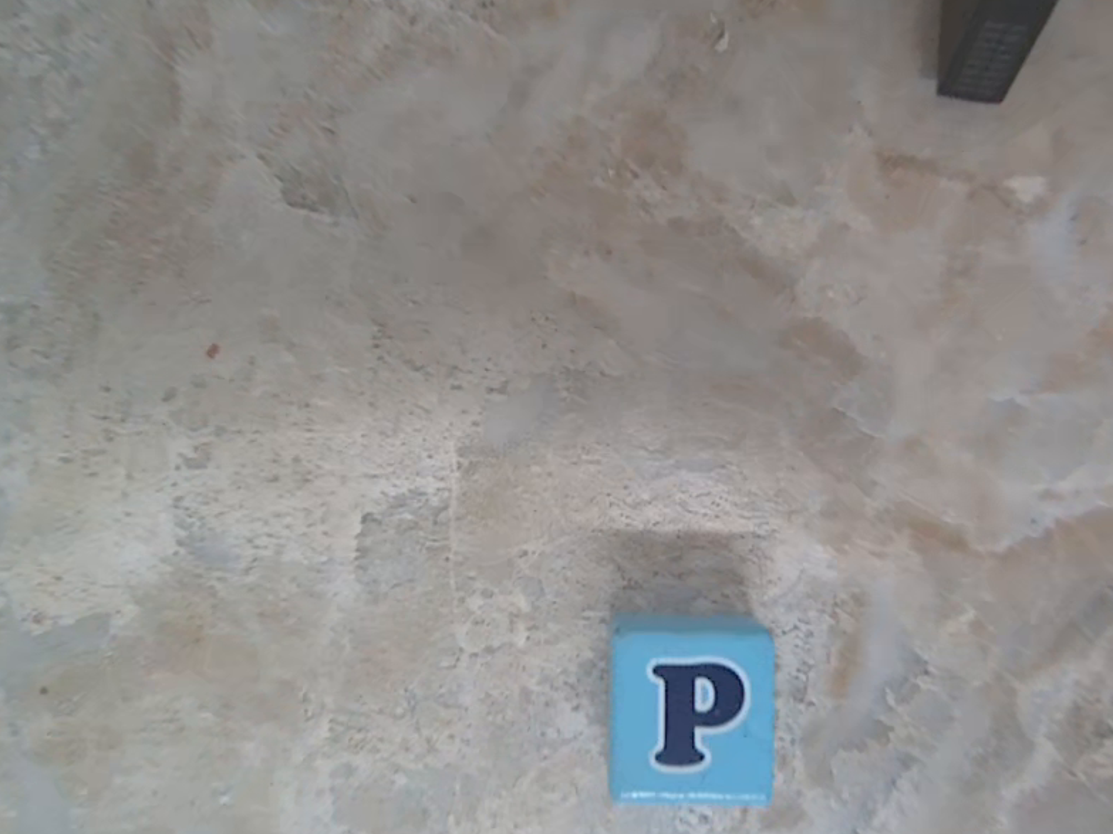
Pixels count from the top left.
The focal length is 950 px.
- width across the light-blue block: 3 centimeters
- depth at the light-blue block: 16 centimeters
